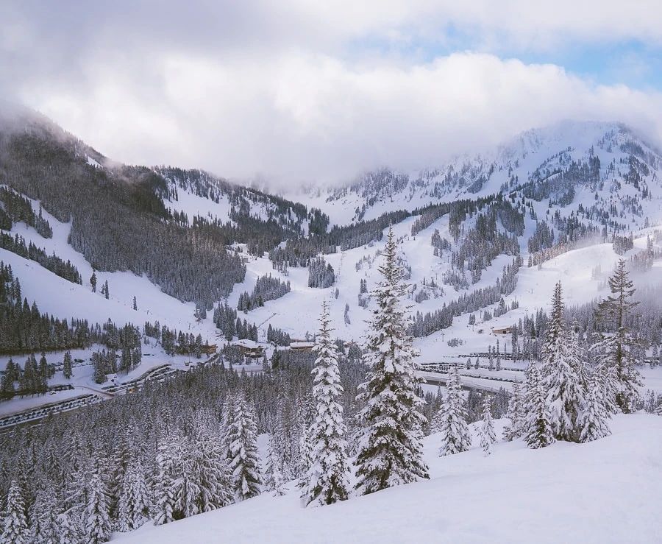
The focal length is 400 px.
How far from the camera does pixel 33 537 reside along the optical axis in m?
42.6

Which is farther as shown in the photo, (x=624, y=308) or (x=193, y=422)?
(x=193, y=422)

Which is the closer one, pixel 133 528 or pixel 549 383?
pixel 549 383

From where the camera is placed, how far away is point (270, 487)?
51.2m

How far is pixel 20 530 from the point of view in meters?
40.7

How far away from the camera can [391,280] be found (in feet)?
69.1

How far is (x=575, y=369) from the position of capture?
27.0 m

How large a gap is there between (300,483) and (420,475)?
752cm

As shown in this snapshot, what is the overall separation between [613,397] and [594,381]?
4.85 metres

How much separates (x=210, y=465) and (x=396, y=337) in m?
27.2

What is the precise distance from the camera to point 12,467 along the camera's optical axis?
189 feet

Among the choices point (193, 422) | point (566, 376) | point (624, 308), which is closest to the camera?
point (566, 376)

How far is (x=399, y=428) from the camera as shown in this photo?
20156 millimetres

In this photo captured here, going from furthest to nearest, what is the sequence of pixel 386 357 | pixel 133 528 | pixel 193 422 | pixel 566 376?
pixel 193 422 > pixel 133 528 > pixel 566 376 > pixel 386 357

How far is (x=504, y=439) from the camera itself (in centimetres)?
4553

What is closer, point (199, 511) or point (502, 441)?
point (199, 511)

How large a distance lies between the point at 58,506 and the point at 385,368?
5076 cm

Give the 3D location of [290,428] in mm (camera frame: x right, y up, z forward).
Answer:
(-7275, -27921, 70812)

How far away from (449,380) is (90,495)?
135 ft

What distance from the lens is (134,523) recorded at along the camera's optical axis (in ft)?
151

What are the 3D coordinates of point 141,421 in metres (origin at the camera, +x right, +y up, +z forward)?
(-36.41, -28.70, 76.38)

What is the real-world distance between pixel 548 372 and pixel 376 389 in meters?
15.1

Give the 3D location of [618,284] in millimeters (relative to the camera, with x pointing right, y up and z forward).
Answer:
(24550, -1066, 33875)
